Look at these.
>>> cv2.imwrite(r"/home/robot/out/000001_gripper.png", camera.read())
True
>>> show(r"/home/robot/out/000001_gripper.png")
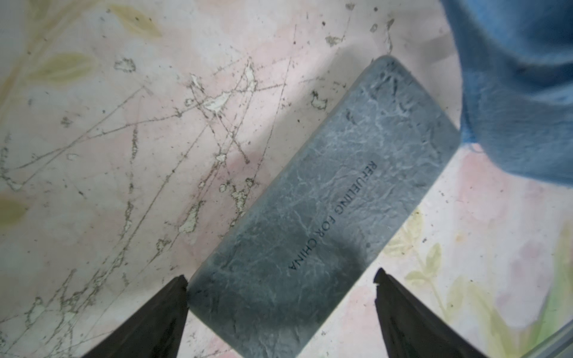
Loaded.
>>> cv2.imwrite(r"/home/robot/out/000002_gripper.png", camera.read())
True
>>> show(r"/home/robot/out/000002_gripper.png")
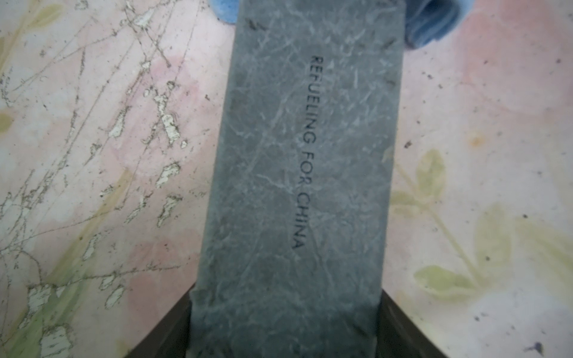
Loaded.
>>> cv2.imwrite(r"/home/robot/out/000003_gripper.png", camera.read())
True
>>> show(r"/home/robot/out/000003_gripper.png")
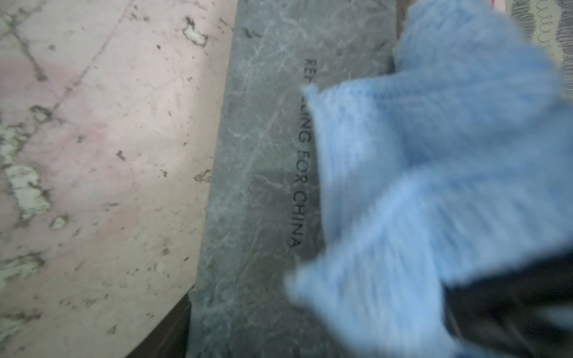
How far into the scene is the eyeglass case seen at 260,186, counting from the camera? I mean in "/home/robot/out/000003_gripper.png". Close to 7 cm.
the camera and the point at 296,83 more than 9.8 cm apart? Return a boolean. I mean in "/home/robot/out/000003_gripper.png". false
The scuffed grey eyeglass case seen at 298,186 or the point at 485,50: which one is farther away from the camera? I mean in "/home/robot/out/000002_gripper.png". My answer is the point at 485,50.
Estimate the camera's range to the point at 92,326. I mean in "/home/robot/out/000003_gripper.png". Close to 8 cm.
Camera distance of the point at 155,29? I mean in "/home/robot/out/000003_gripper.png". The depth is 9 cm.
